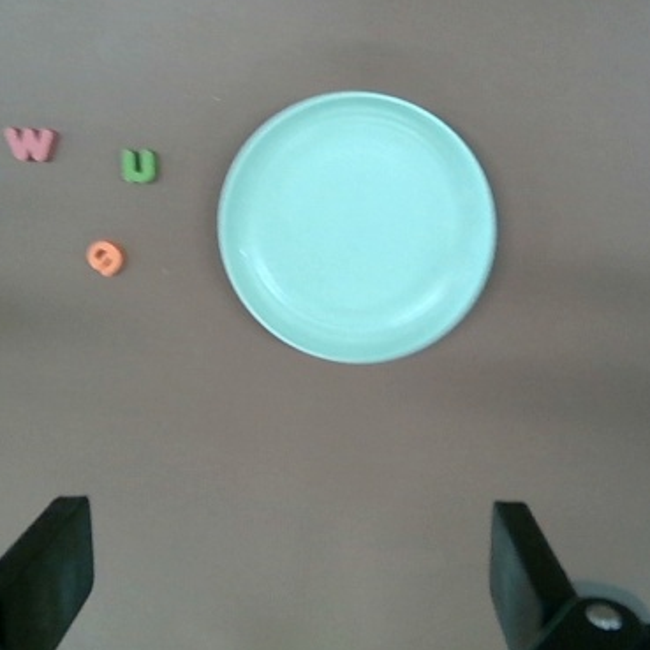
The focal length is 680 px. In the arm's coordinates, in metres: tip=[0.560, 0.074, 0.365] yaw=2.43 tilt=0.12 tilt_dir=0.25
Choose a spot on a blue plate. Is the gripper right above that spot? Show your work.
Blue plate: at (356, 217)
Where the gripper would land: (356, 245)
Gap right in the picture ≈ 0.000 m
Gap up in the picture ≈ 0.021 m
Picture right, in the arm's axes = (cos(yaw), sin(yaw)) = (cos(2.43), sin(2.43)) = (-0.757, 0.653)
Picture up, in the arm's axes = (-sin(yaw), cos(yaw)) = (-0.653, -0.757)
Move = gap right × picture right + gap up × picture up = 0.000 × (-0.757, 0.653) + 0.021 × (-0.653, -0.757) = (-0.014, -0.016) m
New position = tip + move = (0.560, 0.074) + (-0.014, -0.016) = (0.546, 0.058) m
Length of the move = √((-0.014)² + (-0.016)²) = 0.021 m
Lined up (within 0.02 m)? 0.021 ≥ 0.02, so no
